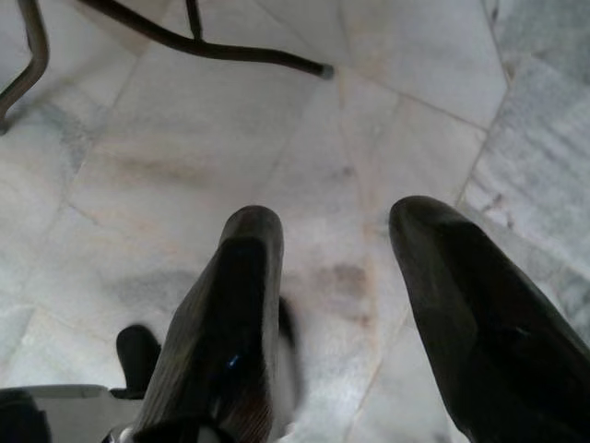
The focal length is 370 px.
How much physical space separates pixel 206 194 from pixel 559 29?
71.2 cm

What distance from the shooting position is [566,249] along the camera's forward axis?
0.645 m

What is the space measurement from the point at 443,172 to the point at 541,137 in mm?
189

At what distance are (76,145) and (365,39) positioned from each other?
575 mm

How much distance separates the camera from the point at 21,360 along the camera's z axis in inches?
25.83

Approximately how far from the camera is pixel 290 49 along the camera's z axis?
2.264 ft

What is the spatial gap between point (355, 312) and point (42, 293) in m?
0.560

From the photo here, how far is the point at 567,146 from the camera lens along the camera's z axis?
2.164 ft

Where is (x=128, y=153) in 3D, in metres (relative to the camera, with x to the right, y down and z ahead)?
(-0.308, -0.119, 0.684)

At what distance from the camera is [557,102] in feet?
2.187

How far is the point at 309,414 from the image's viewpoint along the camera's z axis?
0.629 m

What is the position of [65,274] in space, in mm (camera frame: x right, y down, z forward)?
(-413, 102, 666)

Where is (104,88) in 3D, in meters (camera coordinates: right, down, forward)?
(-0.362, -0.247, 0.701)

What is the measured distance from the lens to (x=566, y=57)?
674 mm

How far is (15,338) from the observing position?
0.661 m

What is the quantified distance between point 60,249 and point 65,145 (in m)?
0.195

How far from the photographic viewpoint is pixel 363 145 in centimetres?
66.5

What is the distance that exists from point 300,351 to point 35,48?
0.605 m
